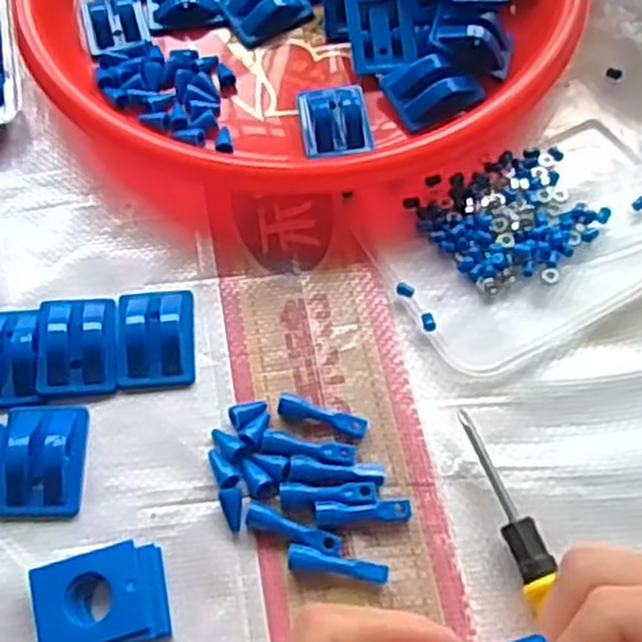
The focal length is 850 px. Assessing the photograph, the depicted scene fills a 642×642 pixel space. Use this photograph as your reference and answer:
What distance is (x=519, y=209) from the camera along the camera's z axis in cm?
40.0

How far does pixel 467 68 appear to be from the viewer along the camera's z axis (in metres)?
0.42

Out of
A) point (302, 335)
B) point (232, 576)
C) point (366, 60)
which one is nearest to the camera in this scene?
point (232, 576)

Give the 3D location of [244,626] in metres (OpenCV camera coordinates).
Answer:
(-0.029, 0.112, 0.329)

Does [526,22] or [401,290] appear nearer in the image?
[401,290]

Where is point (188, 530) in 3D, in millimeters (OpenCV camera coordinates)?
(-53, 81, 343)

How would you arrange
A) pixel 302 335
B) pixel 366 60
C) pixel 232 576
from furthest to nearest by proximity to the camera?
pixel 366 60 → pixel 302 335 → pixel 232 576

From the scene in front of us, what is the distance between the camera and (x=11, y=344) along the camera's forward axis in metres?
0.36

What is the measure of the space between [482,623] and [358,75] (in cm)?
26.2

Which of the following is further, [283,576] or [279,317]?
[279,317]

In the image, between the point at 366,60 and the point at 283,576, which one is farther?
the point at 366,60

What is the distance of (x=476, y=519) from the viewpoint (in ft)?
1.15

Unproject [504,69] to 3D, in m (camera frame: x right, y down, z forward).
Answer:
(0.093, -0.128, 0.429)

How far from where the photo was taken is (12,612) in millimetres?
327

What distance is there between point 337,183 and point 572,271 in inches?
4.53

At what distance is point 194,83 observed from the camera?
42.5 cm

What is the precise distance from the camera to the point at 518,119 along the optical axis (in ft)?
1.38

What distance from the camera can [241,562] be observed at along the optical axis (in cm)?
33.9

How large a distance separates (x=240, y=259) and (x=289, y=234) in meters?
0.03

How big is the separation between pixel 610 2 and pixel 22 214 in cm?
31.6

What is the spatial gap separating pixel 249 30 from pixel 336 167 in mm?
100

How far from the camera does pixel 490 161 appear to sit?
1.357 feet
